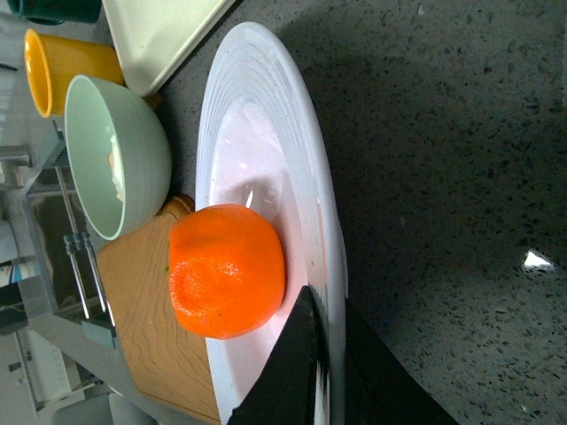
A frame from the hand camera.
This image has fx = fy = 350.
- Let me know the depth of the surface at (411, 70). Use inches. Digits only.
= 5.5
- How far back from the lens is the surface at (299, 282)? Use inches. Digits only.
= 6.5
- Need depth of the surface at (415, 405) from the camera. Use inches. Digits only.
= 2.4
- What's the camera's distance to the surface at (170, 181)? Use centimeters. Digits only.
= 31.6
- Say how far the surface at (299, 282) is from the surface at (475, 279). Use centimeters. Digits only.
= 7.3
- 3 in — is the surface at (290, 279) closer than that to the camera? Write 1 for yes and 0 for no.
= 0
